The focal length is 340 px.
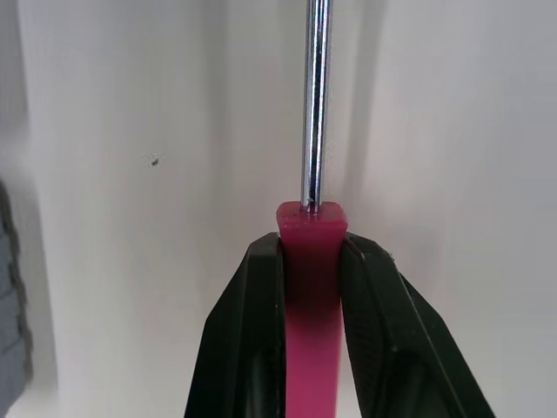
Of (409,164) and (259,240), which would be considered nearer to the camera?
(259,240)

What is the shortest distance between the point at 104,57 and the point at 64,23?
1.5 centimetres

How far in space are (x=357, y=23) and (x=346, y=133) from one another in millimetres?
31

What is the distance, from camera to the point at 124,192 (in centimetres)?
12.4

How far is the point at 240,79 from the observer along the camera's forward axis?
0.353 feet

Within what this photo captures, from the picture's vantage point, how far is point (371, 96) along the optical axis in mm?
105

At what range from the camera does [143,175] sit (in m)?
0.121

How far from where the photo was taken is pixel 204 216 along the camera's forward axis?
0.123 m

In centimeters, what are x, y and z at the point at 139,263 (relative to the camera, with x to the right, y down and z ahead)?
(-5.3, 2.0, 13.1)

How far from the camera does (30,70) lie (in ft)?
0.372

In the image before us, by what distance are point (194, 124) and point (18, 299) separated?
0.361 feet

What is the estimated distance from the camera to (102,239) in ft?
0.427

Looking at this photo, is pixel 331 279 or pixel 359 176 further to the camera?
pixel 359 176

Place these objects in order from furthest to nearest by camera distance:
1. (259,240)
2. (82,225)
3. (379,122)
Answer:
1. (82,225)
2. (379,122)
3. (259,240)

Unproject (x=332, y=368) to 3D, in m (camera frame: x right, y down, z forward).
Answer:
(0.014, 0.044, 0.094)

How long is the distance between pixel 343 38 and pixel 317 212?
52 millimetres

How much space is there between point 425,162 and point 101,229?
0.386ft

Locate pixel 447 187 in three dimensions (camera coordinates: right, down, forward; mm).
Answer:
(55, -7, 111)

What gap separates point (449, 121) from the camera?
0.344 ft

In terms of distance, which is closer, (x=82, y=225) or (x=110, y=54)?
(x=110, y=54)

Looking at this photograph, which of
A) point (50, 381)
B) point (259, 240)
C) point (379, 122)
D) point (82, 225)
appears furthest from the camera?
point (50, 381)

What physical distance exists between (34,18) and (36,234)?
3.02 inches

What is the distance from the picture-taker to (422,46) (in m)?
0.099
